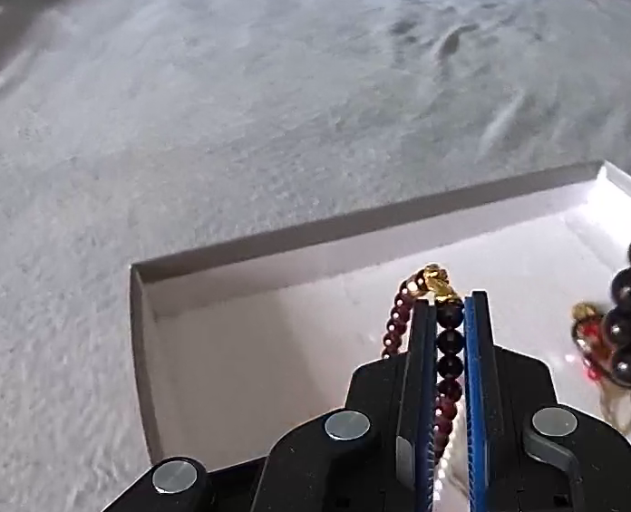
<question>How far off is point (x=148, y=155) from point (x=424, y=27)?
a: 39.1 cm b: 18.8 cm</question>
<answer>a</answer>
<question>Which is at a greater distance from the camera, point (x=424, y=27) or point (x=492, y=111)?
a: point (x=424, y=27) b: point (x=492, y=111)</question>
<answer>a</answer>
<question>Find out if point (x=148, y=155) is farther than 21 cm from the camera
a: Yes b: No</question>
<answer>a</answer>
<question>Length of the straight line joining point (x=103, y=476) and point (x=352, y=459)?
a: 38.5 cm b: 17.9 cm</question>
<answer>b</answer>
<question>Could you estimate how much farther point (x=103, y=476) is from the camera than point (x=383, y=396)?
a: 5.4 cm b: 8.1 cm c: 12.0 cm</question>
<answer>c</answer>
<question>So how far away from us is point (x=29, y=195) in this picture?
a: 35.3 cm b: 67.7 cm c: 129.9 cm d: 249.3 cm</question>
<answer>a</answer>
<question>Give an estimate of the distance between point (x=492, y=111) and point (x=29, y=195).
a: 8.1 cm b: 37.6 cm c: 17.4 cm</question>
<answer>b</answer>
